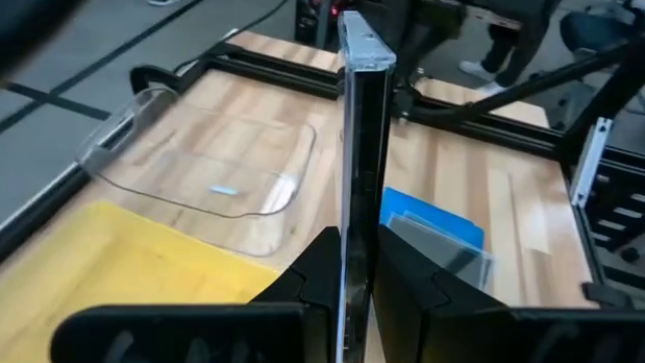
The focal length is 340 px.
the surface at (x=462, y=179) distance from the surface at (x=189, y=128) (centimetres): 47
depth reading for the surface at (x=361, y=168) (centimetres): 8
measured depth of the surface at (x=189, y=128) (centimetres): 58
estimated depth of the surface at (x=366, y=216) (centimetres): 8
